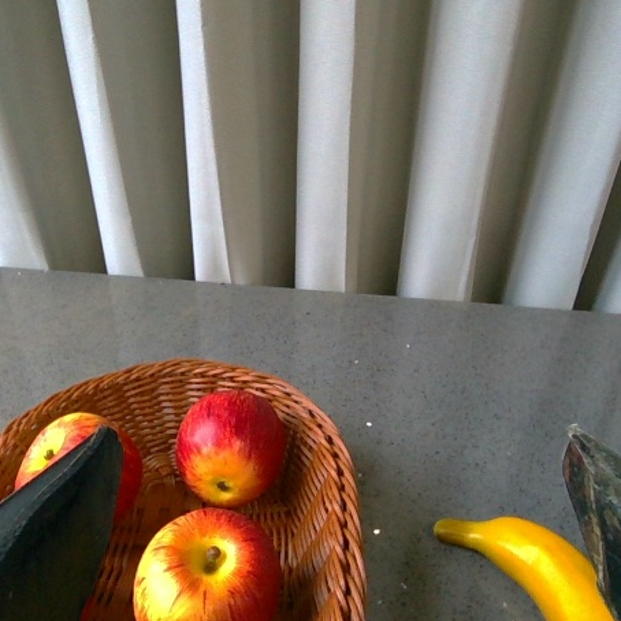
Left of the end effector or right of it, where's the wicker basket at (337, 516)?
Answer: Right.
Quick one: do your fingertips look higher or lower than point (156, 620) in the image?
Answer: Higher.
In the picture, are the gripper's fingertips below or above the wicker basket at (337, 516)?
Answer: Above.
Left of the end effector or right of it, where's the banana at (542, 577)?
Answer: Right.
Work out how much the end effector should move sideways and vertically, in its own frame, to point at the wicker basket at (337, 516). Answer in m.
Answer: 0.018 meters right / 0.166 meters down.
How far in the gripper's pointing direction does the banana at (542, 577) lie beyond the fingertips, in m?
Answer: 0.127 meters.
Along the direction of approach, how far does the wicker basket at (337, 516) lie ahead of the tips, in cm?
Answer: 12.9 centimeters.
